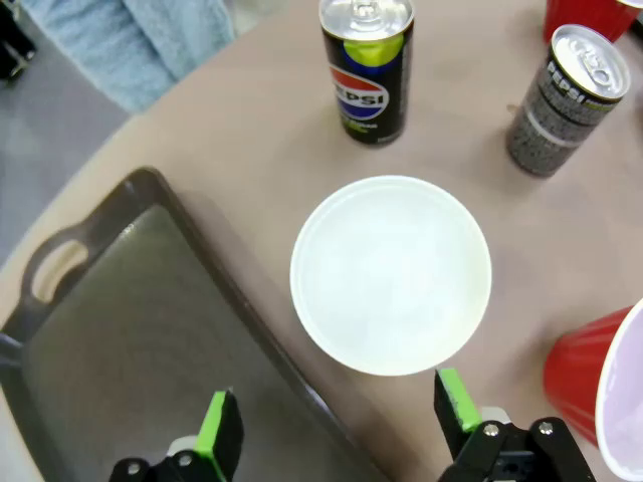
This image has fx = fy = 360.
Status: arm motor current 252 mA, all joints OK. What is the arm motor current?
The arm motor current is 252 mA.
Estimate how far from the lens the spot at pixel (x=230, y=196) is. Answer in cm. Number only.
27.6
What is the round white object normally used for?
It looks like a plate or shallow dish, which is normally used for holding or serving food.
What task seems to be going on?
Handling or arranging tableware
How far off is the spot at pixel (x=589, y=203) from the spot at pixel (x=138, y=105)? Answer in cm. Number only.
48.8
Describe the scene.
A gripper with green-tipped fingers is held over a beige table. On the table are a round white dish, two Pepsi cans, red cups with white insides and a dark tray with a handle cutout. Light blue fabric and a grey floor are visible beyond the table's edge.
For the log: distance between the spot at pixel (x=230, y=196) and the tabletop seen at (x=252, y=132)? Answer in cm. Number only.
5.8
